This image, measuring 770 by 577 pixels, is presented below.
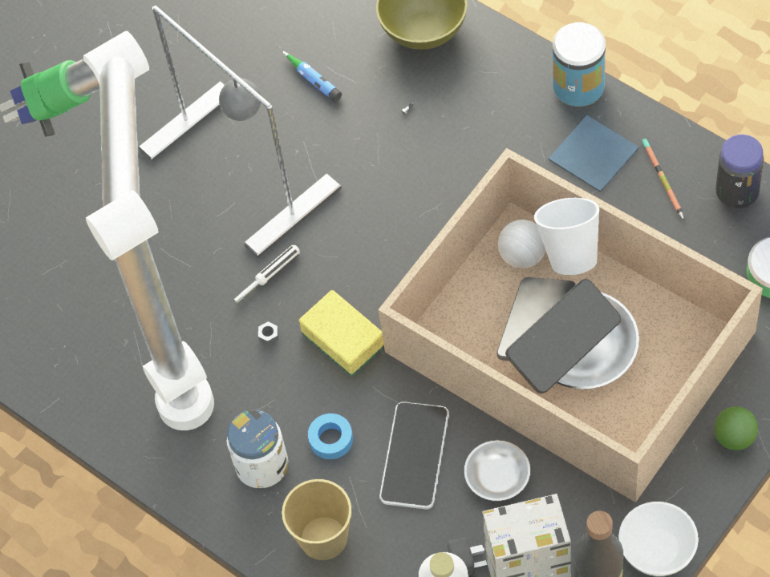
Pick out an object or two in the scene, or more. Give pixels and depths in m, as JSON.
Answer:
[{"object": "sponge", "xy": [342, 332], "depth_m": 2.890}, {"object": "bowl", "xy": [496, 470], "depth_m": 2.811}]

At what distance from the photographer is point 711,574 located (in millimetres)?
3590

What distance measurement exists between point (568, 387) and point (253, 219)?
51.8 cm

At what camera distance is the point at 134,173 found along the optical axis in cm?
253.8

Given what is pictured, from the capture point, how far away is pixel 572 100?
3.071 meters

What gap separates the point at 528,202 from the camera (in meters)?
2.980

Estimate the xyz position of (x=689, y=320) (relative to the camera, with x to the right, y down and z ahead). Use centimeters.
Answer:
(41.1, 4.4, 289.9)

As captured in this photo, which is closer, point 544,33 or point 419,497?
point 419,497

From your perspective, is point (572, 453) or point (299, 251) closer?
point (572, 453)

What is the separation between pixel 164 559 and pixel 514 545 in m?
1.223

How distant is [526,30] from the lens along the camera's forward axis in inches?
124.36

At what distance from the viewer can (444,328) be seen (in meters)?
2.922

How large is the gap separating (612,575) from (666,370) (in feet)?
1.221

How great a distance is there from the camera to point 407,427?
9.341 feet

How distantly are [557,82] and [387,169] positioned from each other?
27.3 cm

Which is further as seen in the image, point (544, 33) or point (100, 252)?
point (544, 33)

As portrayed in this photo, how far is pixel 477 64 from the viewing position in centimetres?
313.6

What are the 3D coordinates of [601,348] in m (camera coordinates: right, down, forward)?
(0.291, 0.080, 2.885)
